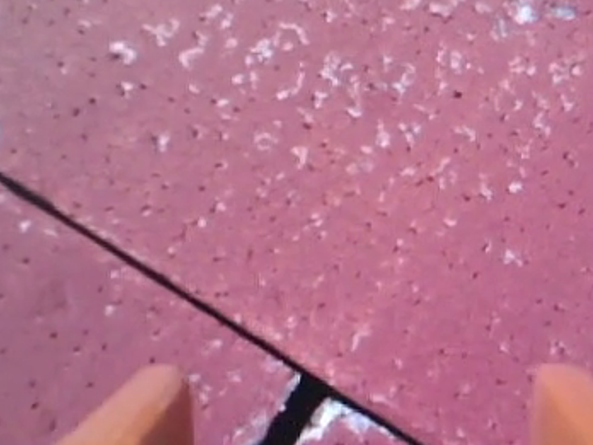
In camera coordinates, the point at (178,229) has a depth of 176 mm.
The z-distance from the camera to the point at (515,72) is 183 mm.
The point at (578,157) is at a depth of 179 mm.
